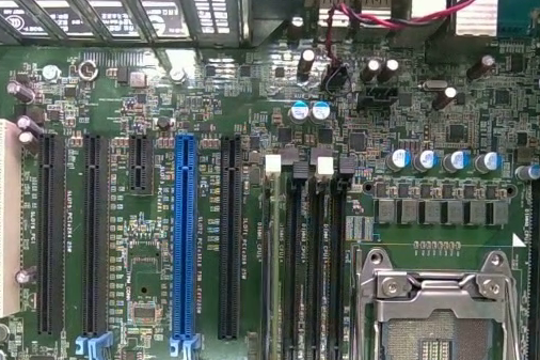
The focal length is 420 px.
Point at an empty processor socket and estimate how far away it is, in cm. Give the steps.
Pixel: (435, 351)
Opposite edges: (372, 350), (515, 350)
Span in pixels = 515 - 372 = 143 px
Real span: about 6.8 cm
Distance from the camera = focal length * real span / span in pixels = 420 * 6.8 / 143 = 20.0 cm
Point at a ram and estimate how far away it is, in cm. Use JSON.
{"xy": [273, 296], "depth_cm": 19.3}
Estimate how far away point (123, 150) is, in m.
0.194
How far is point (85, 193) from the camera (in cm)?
19.2
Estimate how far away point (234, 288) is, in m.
0.192
